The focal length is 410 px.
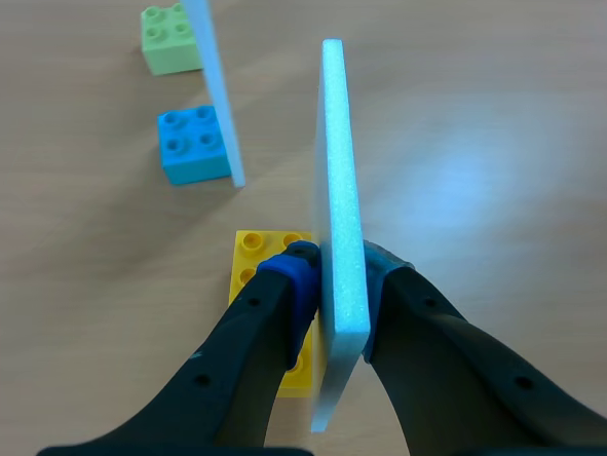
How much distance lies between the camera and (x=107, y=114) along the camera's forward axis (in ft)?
0.736

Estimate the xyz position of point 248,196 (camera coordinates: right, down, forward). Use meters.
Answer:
(-0.028, -0.016, 0.204)

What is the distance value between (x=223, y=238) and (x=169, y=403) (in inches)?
5.39

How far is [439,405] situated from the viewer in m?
0.078

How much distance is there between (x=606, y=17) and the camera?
0.260 m

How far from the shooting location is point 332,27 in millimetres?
250

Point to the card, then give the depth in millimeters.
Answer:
(338, 181), 100 millimeters

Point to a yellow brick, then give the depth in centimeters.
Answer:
(250, 256), 17.5 centimeters

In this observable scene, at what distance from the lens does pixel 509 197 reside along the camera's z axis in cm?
20.8

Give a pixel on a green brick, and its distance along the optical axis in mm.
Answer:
(172, 38), 228 mm

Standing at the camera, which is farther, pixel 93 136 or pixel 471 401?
pixel 93 136

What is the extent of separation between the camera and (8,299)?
0.182 m

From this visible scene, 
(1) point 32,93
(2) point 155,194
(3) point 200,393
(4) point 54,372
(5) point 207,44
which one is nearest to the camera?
(3) point 200,393

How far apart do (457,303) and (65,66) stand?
253 mm

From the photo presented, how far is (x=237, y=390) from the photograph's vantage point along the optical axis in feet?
0.216

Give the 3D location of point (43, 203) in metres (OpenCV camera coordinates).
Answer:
(-0.132, -0.012, 0.202)

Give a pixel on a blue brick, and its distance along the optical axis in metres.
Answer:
[193,144], 0.196 metres

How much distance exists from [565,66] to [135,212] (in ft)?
0.852

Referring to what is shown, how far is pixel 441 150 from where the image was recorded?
0.715 ft

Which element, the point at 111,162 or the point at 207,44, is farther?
the point at 111,162

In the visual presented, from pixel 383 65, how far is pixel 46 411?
244 mm
